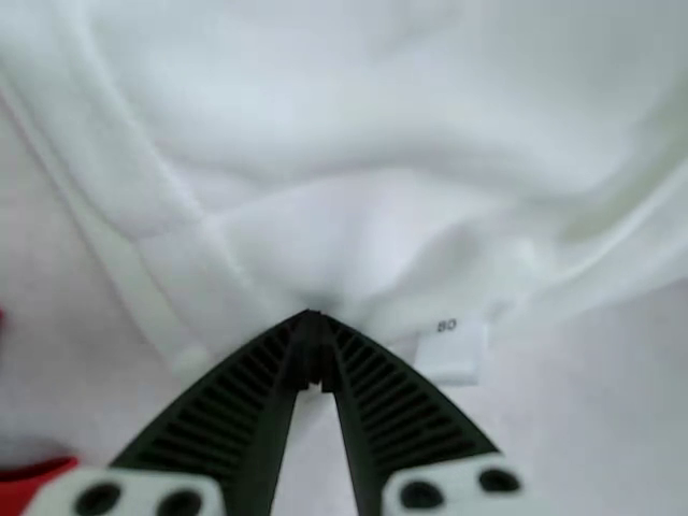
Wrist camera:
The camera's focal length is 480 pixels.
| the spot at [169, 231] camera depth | 11.8 cm |
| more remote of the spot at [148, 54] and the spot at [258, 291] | the spot at [258, 291] |
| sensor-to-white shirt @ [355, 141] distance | 10.3 cm |
